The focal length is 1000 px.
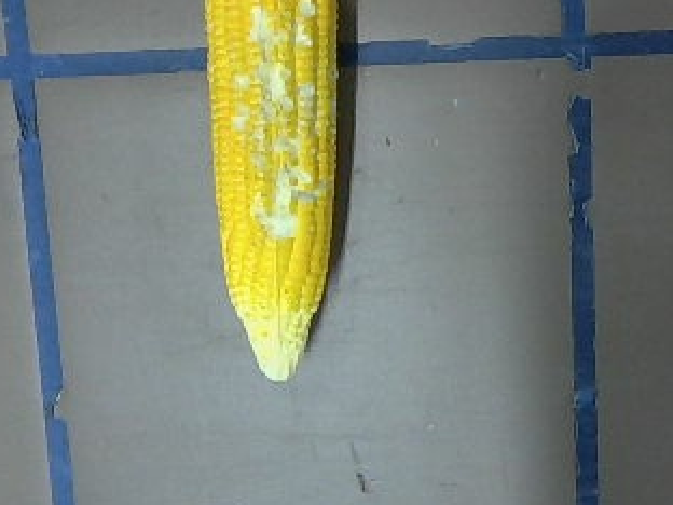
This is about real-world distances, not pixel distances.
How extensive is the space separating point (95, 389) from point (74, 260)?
6.0 cm

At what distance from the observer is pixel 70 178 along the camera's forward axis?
0.455 m

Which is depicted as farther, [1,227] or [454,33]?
[1,227]

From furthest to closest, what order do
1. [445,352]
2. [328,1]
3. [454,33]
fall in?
[445,352] → [454,33] → [328,1]

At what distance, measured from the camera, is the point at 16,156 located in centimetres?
45.6

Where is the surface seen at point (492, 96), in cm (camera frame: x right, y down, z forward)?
(6.6, -6.7, 42.0)

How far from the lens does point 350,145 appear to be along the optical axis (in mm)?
435

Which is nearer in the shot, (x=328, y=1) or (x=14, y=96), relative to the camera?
(x=328, y=1)

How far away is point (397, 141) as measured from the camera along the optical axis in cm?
43.1

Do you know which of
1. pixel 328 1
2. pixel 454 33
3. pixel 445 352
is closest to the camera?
pixel 328 1

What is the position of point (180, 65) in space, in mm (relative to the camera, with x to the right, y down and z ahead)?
(-67, -80, 437)

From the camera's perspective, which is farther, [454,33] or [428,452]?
[428,452]

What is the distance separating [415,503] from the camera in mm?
468

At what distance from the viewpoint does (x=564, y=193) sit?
425mm

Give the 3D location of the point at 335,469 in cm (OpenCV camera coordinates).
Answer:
(0.0, 9.8, 46.9)

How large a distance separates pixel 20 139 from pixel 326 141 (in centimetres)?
14.2

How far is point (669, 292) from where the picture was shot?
42.8 cm

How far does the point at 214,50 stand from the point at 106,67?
7.0 centimetres

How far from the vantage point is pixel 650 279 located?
428mm

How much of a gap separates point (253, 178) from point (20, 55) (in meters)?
0.126

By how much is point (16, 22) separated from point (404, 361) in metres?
0.223

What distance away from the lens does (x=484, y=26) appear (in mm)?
413

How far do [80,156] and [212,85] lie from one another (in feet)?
0.276
